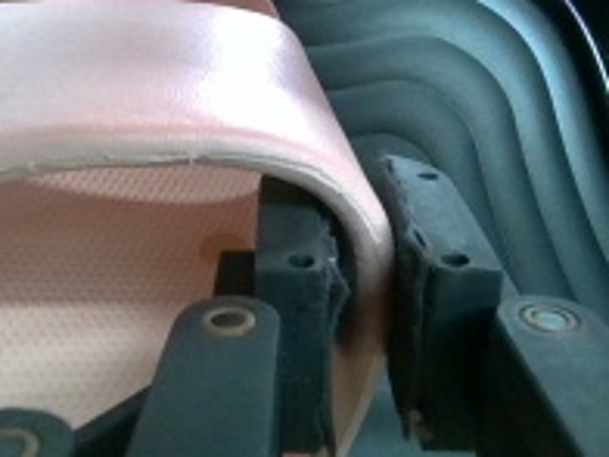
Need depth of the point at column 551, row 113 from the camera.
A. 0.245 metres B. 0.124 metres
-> A
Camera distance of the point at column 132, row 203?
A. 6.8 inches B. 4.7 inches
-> A
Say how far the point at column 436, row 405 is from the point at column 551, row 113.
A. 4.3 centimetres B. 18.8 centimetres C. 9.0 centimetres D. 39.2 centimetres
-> B
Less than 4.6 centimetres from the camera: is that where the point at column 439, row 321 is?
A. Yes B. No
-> B
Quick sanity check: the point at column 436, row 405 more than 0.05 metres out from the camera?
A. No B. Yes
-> B
